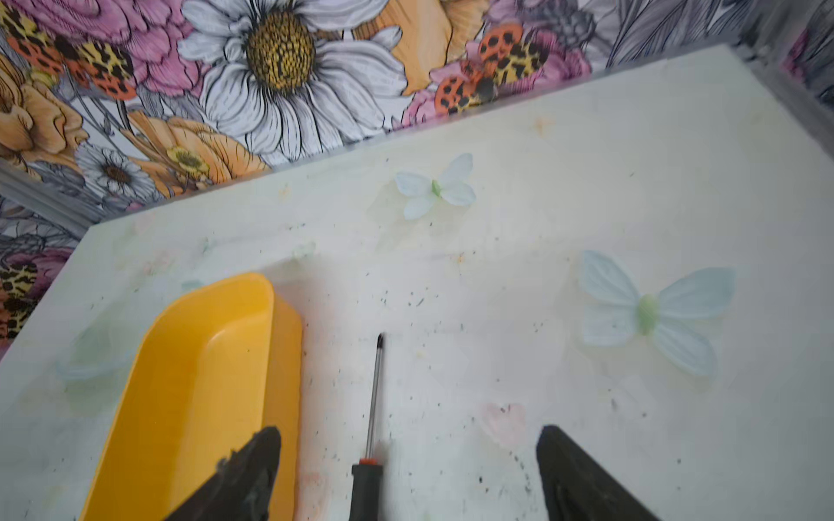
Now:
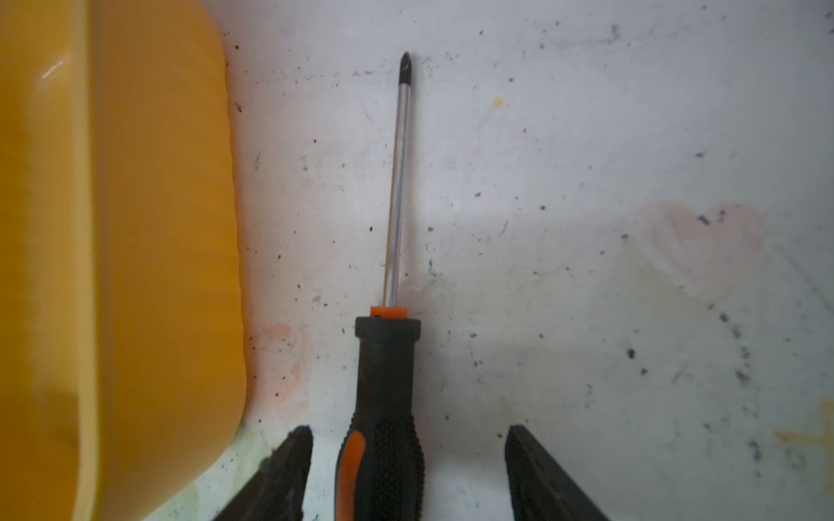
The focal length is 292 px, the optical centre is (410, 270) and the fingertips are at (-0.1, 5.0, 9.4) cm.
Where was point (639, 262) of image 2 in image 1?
[479, 431]
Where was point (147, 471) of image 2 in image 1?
out of view
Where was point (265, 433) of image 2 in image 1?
out of view
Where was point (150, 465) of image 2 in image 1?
out of view
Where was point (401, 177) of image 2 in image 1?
[376, 390]
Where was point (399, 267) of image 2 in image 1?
[374, 436]
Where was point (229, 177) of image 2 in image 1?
[298, 391]
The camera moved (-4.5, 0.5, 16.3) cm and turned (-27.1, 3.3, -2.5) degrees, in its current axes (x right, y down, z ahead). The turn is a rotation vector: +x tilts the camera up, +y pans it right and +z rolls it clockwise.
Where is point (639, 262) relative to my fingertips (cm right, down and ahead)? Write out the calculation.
Match in image 1: (479, 431)
Lens distortion: small
Corrected for the turn = (479, 431) rotated by (27.1, -3.3, 2.5) degrees = (450, 280)
Shift in x = 450 - 639 = -189 px
Pixels from centre = 450 - 410 = 40 px
Depth = (focal length * move right - pixels from centre * move ahead) / shift = (292 * (-4.5) - 40 * 16.3) / (-189) = (-1314 - 652) / (-189) = -1966 / (-189) = 10.4 cm
Right of the camera = (x - centre x) * depth / focal length = (639 - 410) * 10.4 / 292 = 8.2 cm
Down from the camera = (y - centre y) * depth / focal length = (262 - 270) * 10.4 / 292 = -0.3 cm
Offset = (right, down, depth) - fingertips = (8.2, -0.3, 10.4) - (-0.1, 5.0, 9.4) = (8.3, -5.3, 1.0) cm
Would the fingertips close on that exact spot? no
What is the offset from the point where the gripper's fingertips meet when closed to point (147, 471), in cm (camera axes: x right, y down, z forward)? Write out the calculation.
Match in image 1: out of view, so can't triangulate
Estimated depth: about 8.4 cm
Right of the camera: about -7.5 cm
Down from the camera: about 5.4 cm
Offset = (right, down, depth) - fingertips = (-7.5, 5.4, 8.4) - (-0.1, 5.0, 9.4) = (-7.4, 0.4, -1.0) cm
Would the fingertips close on that exact spot? no
